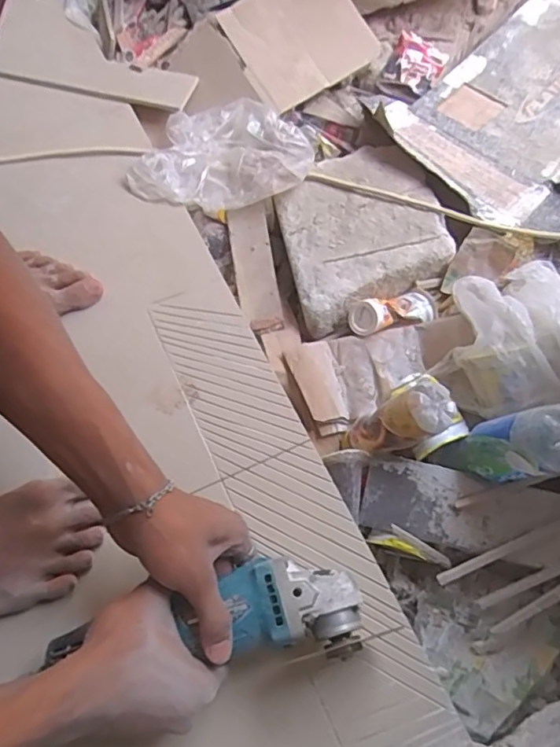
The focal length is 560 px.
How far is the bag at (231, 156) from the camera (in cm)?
78.7
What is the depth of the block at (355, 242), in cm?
74.5
